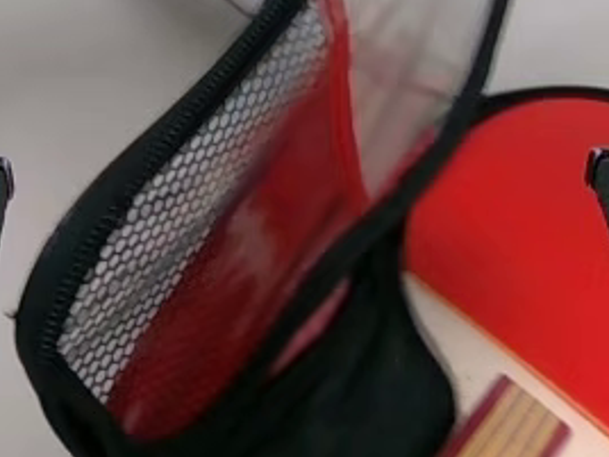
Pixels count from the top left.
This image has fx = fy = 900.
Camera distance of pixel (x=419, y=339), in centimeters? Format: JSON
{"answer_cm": 30.8}
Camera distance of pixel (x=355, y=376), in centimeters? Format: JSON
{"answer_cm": 29.3}
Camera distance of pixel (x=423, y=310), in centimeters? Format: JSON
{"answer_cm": 31.9}
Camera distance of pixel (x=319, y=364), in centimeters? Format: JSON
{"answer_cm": 29.1}
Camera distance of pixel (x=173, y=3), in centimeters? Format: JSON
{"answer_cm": 36.4}
